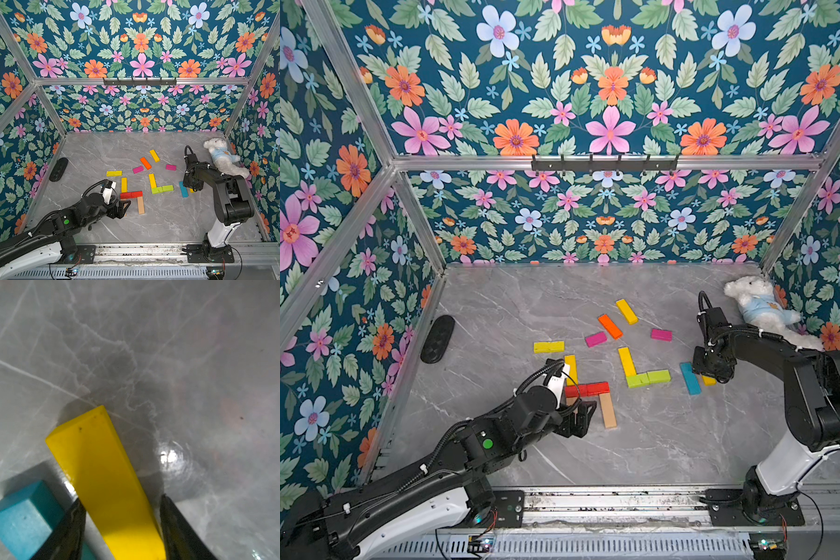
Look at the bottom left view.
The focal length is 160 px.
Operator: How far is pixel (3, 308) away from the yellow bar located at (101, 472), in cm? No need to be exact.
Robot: 8 cm.
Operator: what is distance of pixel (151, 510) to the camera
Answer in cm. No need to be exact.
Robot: 9 cm.
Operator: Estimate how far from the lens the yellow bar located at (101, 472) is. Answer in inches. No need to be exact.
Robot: 3 in.
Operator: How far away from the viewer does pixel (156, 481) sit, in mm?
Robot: 99 mm.
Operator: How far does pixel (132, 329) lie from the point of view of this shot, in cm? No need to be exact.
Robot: 8 cm.
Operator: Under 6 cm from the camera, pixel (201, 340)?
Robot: No.
